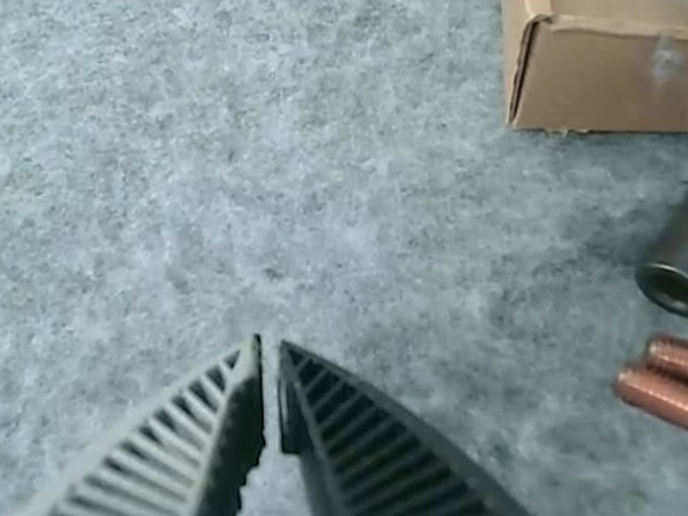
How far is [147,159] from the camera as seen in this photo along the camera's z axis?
0.639ft

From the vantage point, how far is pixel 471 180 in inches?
7.17

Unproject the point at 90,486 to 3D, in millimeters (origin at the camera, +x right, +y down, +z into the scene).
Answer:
(-31, 28, 91)

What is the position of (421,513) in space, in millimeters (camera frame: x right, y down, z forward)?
(9, 31, 89)

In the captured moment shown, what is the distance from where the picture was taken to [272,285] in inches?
6.97

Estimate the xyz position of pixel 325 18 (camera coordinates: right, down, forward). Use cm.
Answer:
(-0.5, -6.9, 20.8)

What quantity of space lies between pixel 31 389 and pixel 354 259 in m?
0.083

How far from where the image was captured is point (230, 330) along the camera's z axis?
174mm

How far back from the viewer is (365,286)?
174 millimetres

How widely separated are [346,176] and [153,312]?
5.9 cm

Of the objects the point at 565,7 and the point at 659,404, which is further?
the point at 565,7

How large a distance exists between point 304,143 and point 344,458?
4.34 inches

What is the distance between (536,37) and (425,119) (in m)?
0.045

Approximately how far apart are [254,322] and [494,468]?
6.3 centimetres

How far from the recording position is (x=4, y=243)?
19.0 centimetres

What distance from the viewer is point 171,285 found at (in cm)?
18.0

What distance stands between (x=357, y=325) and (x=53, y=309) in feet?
0.250

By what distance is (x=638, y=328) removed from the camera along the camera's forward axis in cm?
16.4

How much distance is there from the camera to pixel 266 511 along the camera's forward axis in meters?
0.158

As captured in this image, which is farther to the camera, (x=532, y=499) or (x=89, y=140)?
(x=89, y=140)

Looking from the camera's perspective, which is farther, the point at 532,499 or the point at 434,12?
the point at 434,12
